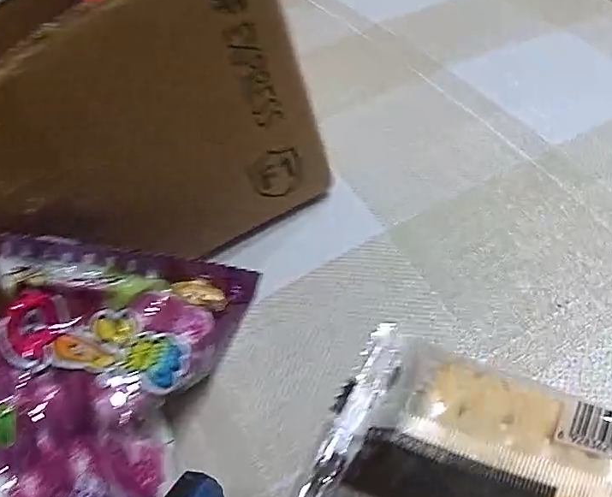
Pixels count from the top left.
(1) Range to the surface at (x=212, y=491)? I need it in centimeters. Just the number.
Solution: 11.1
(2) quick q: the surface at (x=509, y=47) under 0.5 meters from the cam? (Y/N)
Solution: Y
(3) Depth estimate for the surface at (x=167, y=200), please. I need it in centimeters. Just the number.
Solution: 18.5
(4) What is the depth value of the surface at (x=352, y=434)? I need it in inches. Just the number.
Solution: 5.6
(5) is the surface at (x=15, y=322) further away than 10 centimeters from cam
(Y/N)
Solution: Y
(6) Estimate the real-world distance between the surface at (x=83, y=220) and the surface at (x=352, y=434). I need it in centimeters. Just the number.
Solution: 11.4
